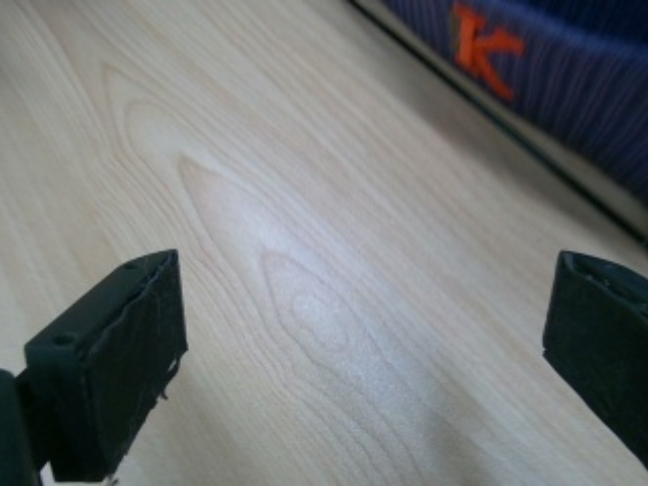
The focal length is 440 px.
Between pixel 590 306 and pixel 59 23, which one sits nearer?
pixel 590 306

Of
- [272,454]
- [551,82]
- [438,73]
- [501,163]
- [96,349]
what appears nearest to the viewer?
[96,349]

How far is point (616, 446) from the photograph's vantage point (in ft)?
0.426

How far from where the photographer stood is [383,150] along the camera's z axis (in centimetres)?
18.1

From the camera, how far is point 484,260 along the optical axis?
158 millimetres

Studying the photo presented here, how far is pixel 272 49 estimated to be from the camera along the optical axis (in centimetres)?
20.9

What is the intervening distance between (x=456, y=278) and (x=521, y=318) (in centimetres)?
2.5

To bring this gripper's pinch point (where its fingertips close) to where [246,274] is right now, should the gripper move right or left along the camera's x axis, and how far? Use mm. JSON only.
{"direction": "left", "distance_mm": 37}

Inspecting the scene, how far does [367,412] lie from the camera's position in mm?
136

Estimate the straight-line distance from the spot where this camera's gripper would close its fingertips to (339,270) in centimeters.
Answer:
4.5

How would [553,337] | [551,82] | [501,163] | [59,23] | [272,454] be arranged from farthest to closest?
[59,23] > [501,163] > [551,82] > [272,454] > [553,337]

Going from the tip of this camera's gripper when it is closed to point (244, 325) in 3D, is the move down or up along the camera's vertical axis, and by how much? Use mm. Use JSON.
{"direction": "down", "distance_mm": 21}

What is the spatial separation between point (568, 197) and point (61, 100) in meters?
0.220

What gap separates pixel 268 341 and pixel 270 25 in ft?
0.517

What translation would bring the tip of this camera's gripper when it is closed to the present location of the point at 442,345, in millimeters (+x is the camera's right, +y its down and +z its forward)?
(30, 27, 32)

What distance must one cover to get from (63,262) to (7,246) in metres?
0.024

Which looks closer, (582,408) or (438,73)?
(582,408)

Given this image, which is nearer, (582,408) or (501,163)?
(582,408)

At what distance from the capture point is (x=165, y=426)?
0.135 m

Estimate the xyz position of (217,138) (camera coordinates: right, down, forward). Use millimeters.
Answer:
(-45, -44, 186)

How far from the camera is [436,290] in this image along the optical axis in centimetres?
15.3

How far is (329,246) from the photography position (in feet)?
0.531

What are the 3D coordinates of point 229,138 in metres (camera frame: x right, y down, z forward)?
(-0.040, -0.044, 0.185)

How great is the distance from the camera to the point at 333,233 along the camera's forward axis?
16.4cm

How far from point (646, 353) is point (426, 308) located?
0.274 ft

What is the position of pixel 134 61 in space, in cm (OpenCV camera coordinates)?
(-9.0, -8.6, 20.7)

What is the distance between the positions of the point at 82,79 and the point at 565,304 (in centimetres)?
21.7
